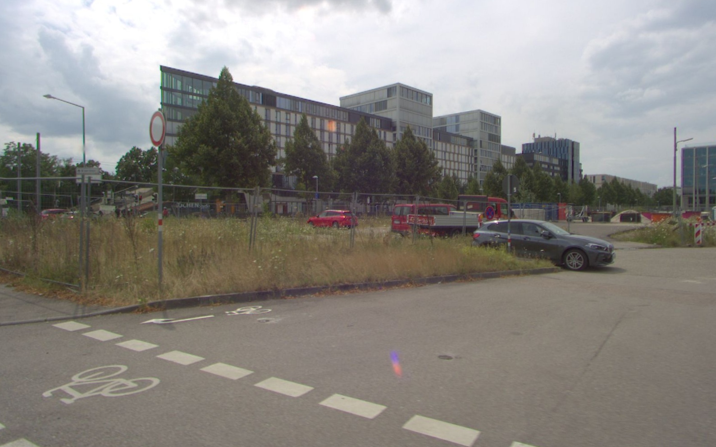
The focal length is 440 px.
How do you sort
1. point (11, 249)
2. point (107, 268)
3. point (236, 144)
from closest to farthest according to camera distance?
point (107, 268)
point (11, 249)
point (236, 144)

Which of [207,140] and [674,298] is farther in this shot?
[207,140]

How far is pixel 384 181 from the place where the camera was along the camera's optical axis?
57.0 m

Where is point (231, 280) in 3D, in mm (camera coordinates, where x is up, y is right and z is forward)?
(-985, -2267, 7961)

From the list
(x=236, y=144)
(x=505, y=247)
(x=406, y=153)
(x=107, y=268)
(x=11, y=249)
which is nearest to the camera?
(x=107, y=268)

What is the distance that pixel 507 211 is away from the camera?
19.4 metres

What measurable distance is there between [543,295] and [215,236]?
8799 millimetres

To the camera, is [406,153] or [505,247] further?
[406,153]

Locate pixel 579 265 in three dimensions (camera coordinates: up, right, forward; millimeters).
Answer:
(-1182, 6465, 12970)

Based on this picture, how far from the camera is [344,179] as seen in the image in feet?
181

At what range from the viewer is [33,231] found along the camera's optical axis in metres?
8.88

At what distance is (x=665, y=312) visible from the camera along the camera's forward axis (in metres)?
7.56

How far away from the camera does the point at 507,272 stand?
11583mm

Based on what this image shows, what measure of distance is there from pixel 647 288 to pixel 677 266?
553 centimetres

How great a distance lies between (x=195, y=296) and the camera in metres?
7.34

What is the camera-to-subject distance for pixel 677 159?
4180 centimetres

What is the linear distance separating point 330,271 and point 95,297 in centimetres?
415

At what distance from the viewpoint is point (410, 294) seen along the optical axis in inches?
345

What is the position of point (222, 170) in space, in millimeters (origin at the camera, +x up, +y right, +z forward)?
(4669, -12343, 40224)

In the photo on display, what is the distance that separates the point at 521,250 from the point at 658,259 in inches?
260

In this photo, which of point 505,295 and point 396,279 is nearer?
point 505,295

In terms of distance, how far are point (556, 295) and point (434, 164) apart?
55.9m

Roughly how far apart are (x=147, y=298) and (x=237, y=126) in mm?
36345
